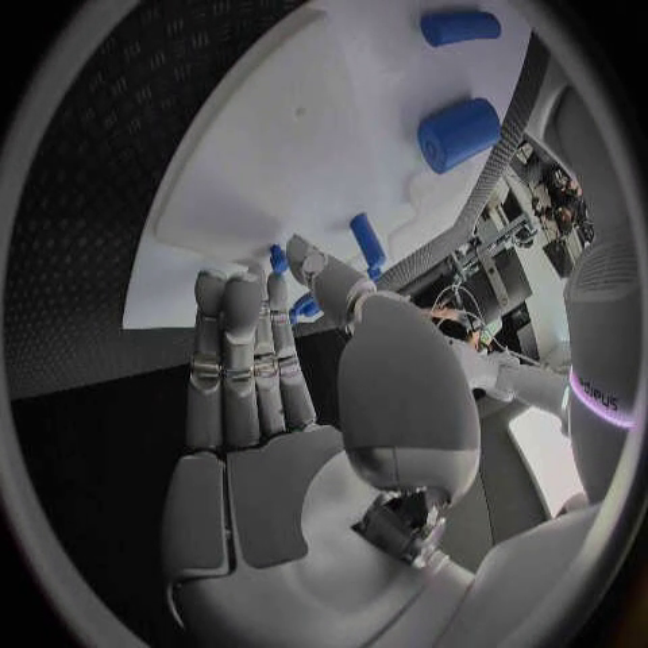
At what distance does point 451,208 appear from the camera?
224mm

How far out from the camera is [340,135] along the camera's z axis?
81 millimetres

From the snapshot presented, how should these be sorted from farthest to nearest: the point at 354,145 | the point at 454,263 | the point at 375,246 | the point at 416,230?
1. the point at 454,263
2. the point at 416,230
3. the point at 375,246
4. the point at 354,145

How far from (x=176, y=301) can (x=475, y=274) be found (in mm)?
1510

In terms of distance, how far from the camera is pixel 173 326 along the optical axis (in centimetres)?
15.6

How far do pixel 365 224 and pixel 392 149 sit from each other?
52mm

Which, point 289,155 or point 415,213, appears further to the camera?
point 415,213

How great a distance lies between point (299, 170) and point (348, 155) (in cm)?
3.4

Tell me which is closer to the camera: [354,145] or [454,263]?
[354,145]

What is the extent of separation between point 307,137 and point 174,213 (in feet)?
0.248

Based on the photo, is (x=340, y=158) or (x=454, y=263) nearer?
(x=340, y=158)

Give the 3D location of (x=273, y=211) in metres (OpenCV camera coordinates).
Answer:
(-0.031, -0.059, 0.109)

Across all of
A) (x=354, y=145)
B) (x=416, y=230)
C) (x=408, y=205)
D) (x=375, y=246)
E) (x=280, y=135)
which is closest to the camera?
(x=280, y=135)

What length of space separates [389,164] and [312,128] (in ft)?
0.241

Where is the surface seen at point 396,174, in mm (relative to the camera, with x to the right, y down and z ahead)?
(65, -101, 127)

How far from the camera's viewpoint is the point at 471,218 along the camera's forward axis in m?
0.327

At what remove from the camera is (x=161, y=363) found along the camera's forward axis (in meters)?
0.214

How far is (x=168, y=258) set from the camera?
9.1 centimetres

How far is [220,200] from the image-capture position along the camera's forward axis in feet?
0.264

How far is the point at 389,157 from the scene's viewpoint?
108mm

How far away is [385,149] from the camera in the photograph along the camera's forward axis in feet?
0.327

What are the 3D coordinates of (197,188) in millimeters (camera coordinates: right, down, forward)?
(-60, -53, 67)

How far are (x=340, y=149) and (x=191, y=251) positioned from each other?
10.9 cm
